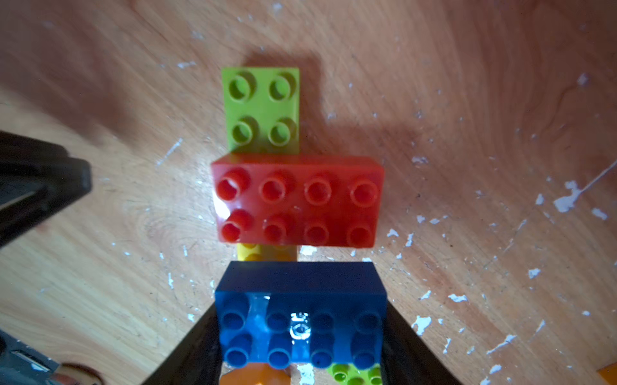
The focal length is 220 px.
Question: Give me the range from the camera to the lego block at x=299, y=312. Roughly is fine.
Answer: 0.08 m

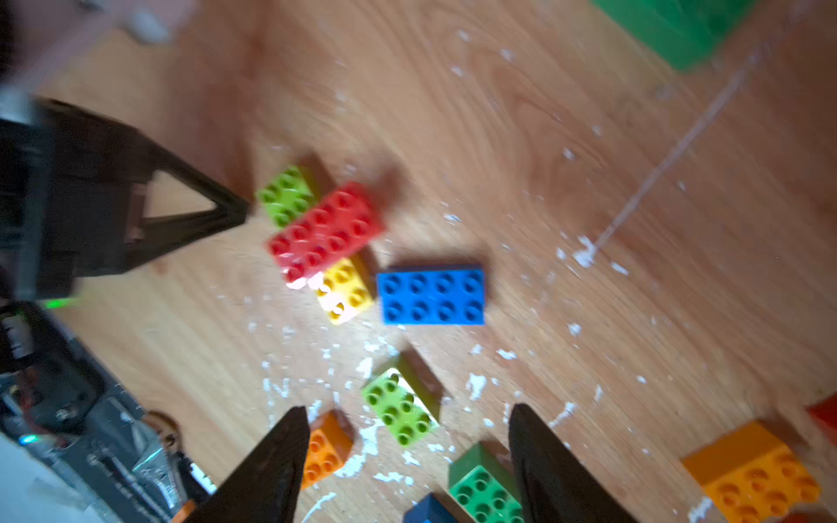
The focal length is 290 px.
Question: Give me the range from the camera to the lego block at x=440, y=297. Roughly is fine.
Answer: 0.18 m

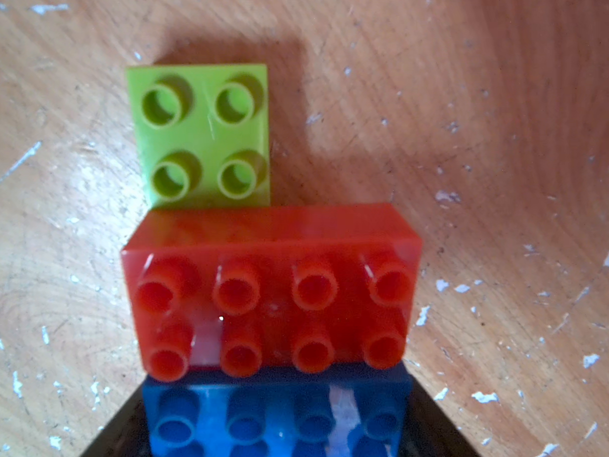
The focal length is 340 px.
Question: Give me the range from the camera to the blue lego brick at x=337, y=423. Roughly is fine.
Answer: 0.08 m

